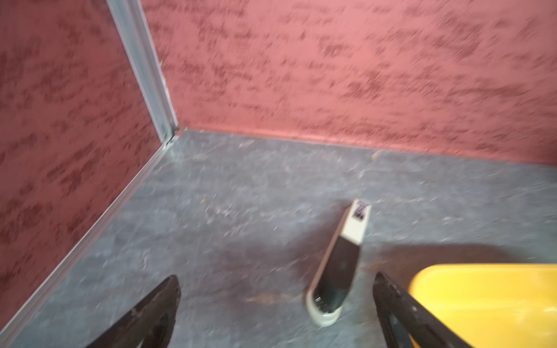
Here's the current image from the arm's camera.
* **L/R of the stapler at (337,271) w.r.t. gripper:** Right
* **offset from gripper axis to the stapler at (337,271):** 57 millimetres right / 72 millimetres down
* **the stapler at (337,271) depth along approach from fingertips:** 61 millimetres
